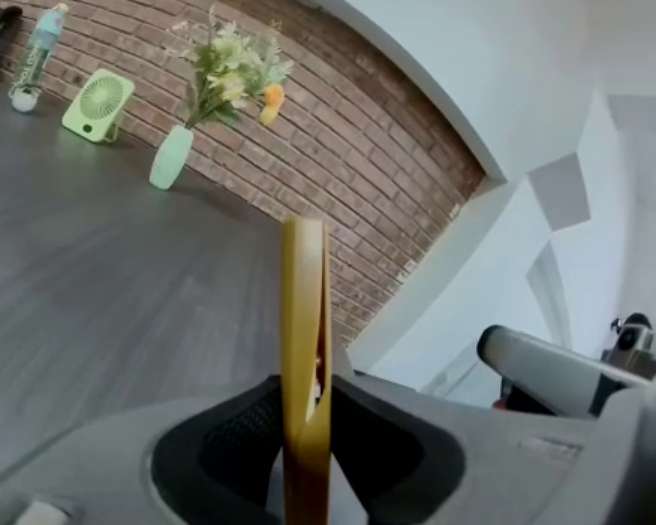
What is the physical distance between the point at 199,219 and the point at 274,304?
227 mm

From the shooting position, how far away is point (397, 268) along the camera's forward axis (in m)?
0.965

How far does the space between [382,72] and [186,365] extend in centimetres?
93.2

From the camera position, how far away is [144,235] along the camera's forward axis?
0.758 ft

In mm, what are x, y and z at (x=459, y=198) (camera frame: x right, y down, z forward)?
(567, -278, 894)

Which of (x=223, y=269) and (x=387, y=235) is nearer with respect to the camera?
(x=223, y=269)

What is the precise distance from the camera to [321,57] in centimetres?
58.2

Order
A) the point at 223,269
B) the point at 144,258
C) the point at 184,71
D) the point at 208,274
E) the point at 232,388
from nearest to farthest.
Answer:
the point at 232,388
the point at 144,258
the point at 208,274
the point at 223,269
the point at 184,71

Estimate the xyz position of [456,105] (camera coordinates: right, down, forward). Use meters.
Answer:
(0.426, -0.514, 0.608)

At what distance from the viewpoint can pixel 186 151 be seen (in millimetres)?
365

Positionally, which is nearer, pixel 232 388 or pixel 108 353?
pixel 108 353

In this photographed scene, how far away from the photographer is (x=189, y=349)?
15.9cm

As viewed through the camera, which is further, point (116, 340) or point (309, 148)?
point (309, 148)

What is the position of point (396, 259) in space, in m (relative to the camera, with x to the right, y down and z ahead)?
(0.290, -0.013, 0.944)

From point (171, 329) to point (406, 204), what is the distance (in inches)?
34.18

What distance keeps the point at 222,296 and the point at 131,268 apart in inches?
4.11

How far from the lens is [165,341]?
148 mm

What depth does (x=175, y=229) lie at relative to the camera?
0.294m

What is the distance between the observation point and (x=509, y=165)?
0.732 m

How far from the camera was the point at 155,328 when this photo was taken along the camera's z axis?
0.151 m

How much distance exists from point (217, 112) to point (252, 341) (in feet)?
1.265

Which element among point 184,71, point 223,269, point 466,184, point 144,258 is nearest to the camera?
point 144,258

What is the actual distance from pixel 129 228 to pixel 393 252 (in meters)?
0.874
